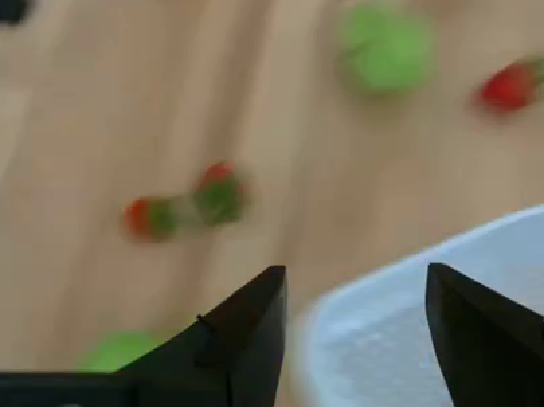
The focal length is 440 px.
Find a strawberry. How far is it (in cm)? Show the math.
Pixel: (513, 86)
Endpoints: (512, 63), (533, 100)
Size in the image = √((533 − 512)² + (100 − 63)²) = 43 px
Real size ≈ 3.0 cm
Depth = focal length × real size ÷ size in the image = 440 × 3.0 ÷ 43 = 30.7 cm
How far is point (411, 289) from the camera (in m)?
0.28
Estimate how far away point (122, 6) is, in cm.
31.7
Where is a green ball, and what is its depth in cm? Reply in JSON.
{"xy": [125, 347], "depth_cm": 22.5}
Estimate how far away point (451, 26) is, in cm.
34.4
